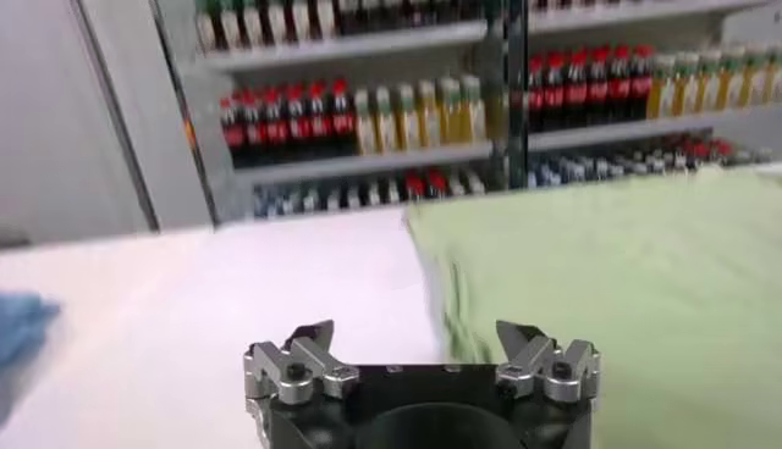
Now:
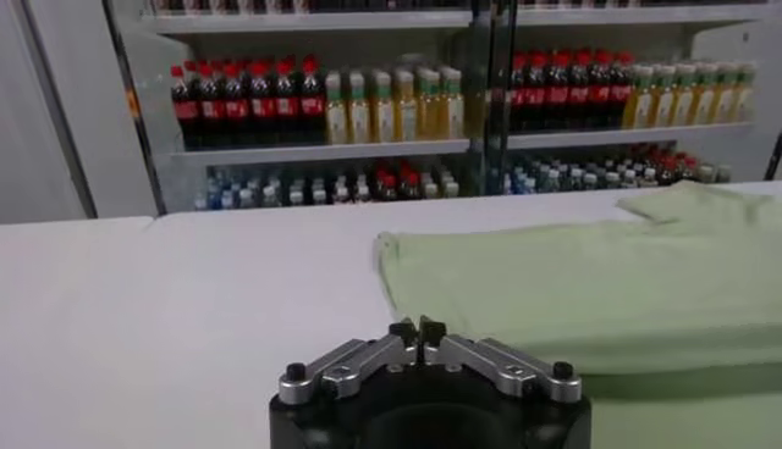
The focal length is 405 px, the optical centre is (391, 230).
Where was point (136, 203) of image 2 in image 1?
[195, 219]
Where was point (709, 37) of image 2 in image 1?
[738, 20]
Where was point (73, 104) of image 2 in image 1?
[140, 137]
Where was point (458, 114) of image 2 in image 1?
[480, 119]
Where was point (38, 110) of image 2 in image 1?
[112, 145]
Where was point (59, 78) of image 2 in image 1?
[128, 116]
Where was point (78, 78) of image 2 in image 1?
[143, 115]
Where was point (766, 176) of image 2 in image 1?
out of view
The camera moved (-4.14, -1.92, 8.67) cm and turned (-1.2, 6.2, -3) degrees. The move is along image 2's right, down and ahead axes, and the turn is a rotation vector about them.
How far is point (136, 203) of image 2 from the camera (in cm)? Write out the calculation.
Match in image 1: (195, 219)
Lens distortion: small
Corrected for the turn = (195, 219) rotated by (1.2, -6.2, 3) degrees = (139, 197)
Shift in y = 197 - 203 = -6 px, too small to triangulate
Estimated depth ≈ 187.1 cm
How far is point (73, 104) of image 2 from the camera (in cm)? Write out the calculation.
Match in image 1: (140, 137)
Lens distortion: small
Corrected for the turn = (140, 137) rotated by (1.2, -6.2, 3) degrees = (79, 105)
Shift in x = 79 - 73 = 6 px, too small to triangulate
Estimated depth ≈ 166.4 cm
